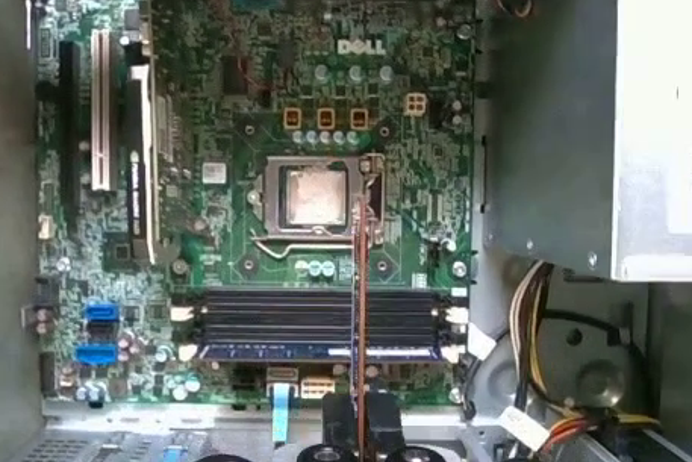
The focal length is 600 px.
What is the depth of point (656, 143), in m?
0.192
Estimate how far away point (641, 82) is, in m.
0.191
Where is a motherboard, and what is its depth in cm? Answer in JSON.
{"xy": [223, 138], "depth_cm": 33.6}
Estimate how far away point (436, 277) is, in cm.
33.9
